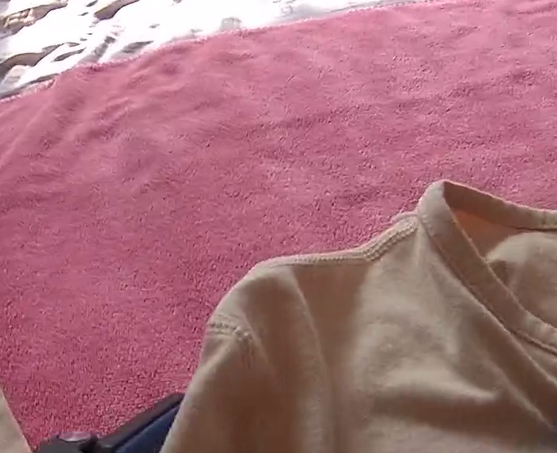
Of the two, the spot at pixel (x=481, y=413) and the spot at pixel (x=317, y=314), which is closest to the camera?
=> The spot at pixel (x=481, y=413)
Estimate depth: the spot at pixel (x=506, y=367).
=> 0.137m
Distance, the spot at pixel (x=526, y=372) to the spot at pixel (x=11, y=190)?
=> 0.238m
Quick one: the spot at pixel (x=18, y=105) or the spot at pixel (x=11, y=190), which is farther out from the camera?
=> The spot at pixel (x=18, y=105)
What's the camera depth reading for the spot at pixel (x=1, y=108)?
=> 0.353m
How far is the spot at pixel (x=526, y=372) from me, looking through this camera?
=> 0.134m
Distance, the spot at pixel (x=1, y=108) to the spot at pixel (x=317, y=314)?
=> 0.294m
